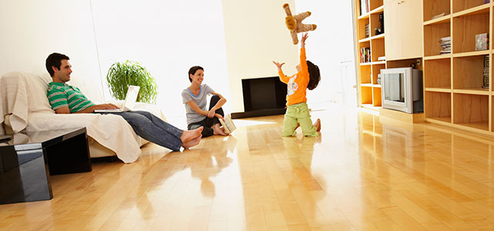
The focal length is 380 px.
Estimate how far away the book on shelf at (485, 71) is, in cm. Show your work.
Opposite edges: (486, 55), (485, 89)
True span ≈ 30.7 cm
Apparent span = √((486 − 485)² + (89 − 55)²) = 34 px
Distance = focal length × true span / apparent span = 380 × 30.7 / 34 = 343.1 cm
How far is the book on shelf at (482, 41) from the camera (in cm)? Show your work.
Opposite edges: (481, 33), (481, 50)
True span ≈ 15.1 cm
Apparent span = 50 − 33 = 17 px
Distance = focal length × true span / apparent span = 380 × 15.1 / 17 = 337.5 cm
